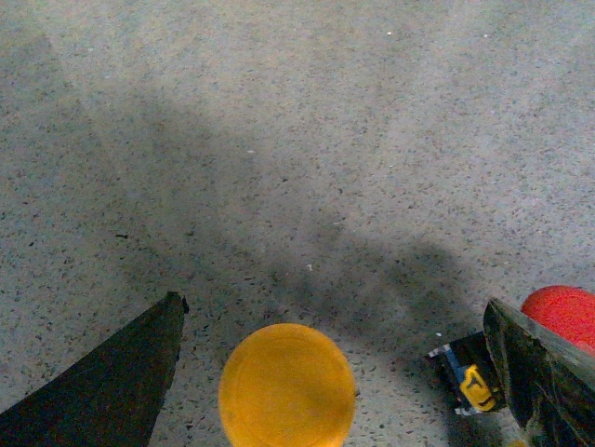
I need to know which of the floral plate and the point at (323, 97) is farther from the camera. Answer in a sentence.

I can't find the floral plate in this picture.

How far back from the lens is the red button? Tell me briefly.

0.117 metres.

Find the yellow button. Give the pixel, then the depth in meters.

(286, 386), 0.098 metres

